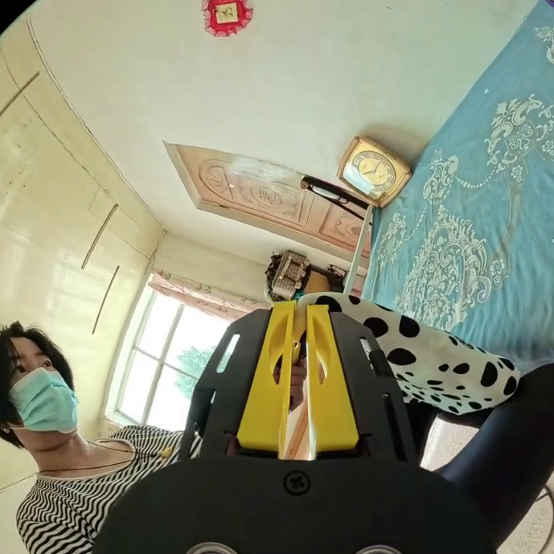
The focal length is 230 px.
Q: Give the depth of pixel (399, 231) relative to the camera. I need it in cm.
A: about 108.3cm
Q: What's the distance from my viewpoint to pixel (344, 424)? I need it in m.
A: about 0.056m
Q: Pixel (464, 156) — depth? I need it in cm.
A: about 61.3cm
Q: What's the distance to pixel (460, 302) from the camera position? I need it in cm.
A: about 46.8cm
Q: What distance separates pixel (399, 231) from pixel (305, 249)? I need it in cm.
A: about 180.9cm
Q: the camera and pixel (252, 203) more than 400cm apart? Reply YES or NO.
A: NO
